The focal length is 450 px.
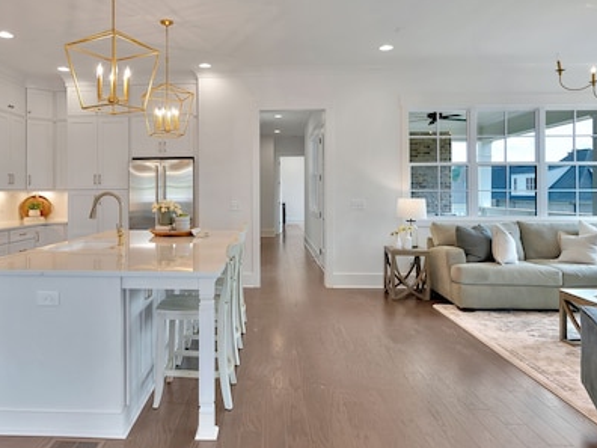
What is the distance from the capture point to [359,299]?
554 cm

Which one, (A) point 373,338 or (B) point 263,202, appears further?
(B) point 263,202

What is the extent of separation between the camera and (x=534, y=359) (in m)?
3.72

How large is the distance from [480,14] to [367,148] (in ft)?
7.15

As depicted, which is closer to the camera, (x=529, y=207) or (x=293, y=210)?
(x=529, y=207)

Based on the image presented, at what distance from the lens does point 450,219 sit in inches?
245

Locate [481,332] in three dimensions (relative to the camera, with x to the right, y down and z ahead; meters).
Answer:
(1.63, 0.97, 4.37)

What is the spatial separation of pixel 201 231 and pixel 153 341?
145cm

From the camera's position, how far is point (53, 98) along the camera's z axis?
232 inches

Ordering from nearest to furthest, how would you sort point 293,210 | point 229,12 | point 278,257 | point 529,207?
point 229,12 → point 529,207 → point 278,257 → point 293,210

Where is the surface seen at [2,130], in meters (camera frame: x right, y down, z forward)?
(-3.69, -1.16, 5.15)

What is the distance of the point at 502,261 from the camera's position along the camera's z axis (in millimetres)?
5257

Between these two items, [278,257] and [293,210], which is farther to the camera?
[293,210]

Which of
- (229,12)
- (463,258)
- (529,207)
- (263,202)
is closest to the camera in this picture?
(229,12)

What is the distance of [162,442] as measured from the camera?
7.64 ft

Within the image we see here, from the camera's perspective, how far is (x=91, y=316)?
2.31 m

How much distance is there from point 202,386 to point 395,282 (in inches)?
145

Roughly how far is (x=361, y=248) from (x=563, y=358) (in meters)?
2.74

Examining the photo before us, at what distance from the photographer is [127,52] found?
4.87 meters

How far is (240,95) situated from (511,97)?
3.56m

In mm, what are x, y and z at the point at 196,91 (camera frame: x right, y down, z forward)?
(-1371, -1780, 5780)

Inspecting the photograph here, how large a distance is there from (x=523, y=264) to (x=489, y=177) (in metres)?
1.54

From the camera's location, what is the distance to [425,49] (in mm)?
5222
